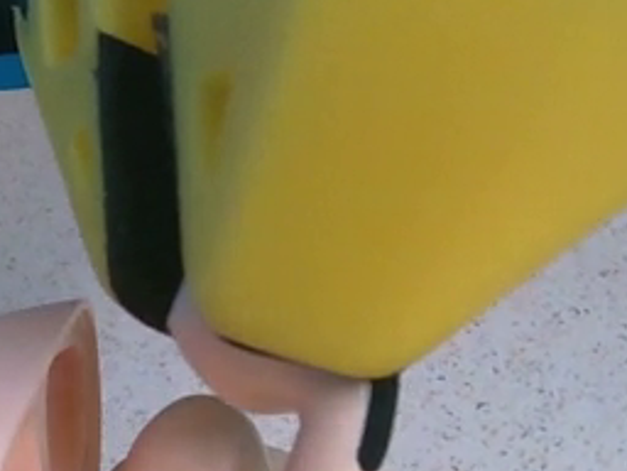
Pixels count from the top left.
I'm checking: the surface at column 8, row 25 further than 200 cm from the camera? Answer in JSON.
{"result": false}
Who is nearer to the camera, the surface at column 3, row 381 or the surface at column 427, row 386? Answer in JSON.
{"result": "surface at column 3, row 381"}
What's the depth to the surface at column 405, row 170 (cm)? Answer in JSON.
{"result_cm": 5.3}
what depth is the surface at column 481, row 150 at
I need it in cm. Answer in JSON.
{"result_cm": 5.2}
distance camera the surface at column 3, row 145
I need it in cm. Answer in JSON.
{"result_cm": 65.2}
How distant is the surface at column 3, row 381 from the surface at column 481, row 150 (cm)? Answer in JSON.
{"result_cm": 3.4}
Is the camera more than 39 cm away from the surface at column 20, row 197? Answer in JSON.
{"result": true}
